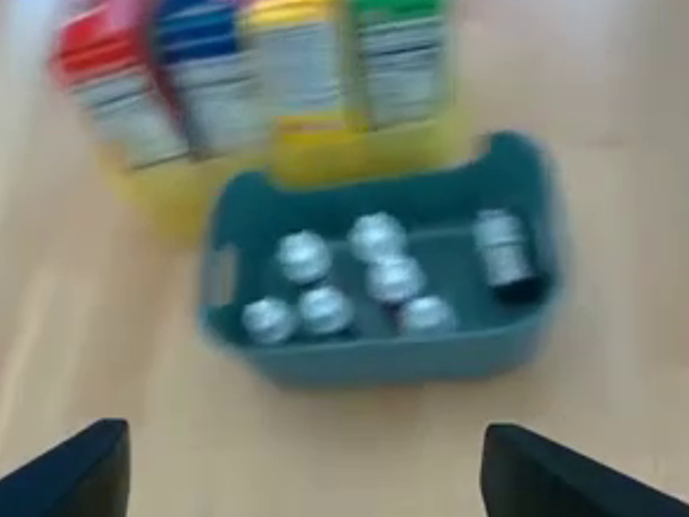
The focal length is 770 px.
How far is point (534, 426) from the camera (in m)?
0.330
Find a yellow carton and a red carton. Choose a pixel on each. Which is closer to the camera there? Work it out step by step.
Yellow carton: pixel (291, 17), depth: about 31.8 cm
Red carton: pixel (102, 55), depth: about 35.4 cm
Comparison: 31.8 < 35.4
Closer: yellow carton
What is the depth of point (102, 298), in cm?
44.5
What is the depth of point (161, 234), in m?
0.454
